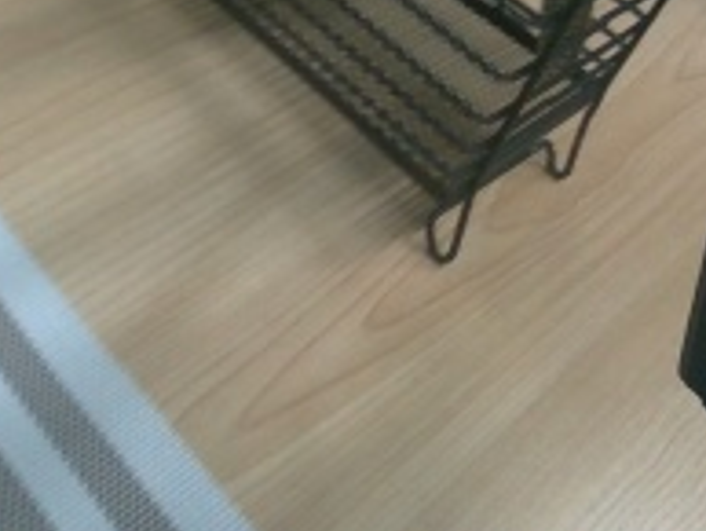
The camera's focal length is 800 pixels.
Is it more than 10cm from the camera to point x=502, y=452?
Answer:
Yes
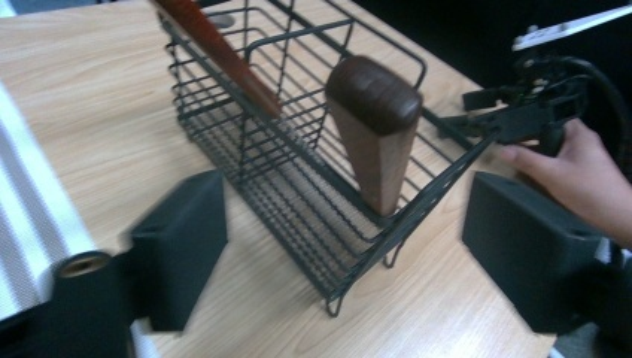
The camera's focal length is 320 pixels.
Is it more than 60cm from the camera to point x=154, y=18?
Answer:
No
